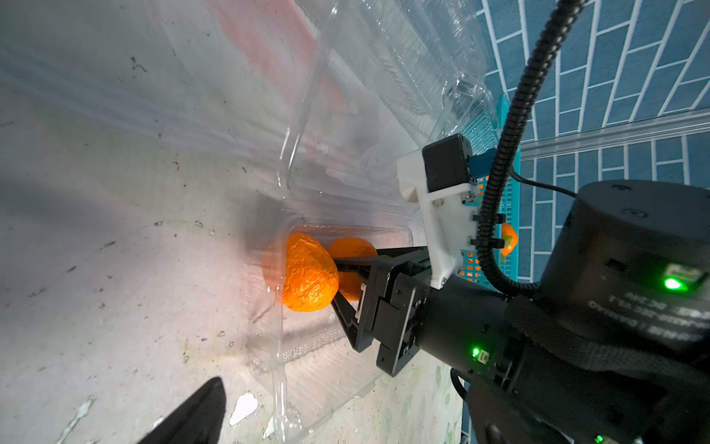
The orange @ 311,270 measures 3.6 cm across.
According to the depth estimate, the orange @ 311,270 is 16.3 cm from the camera.
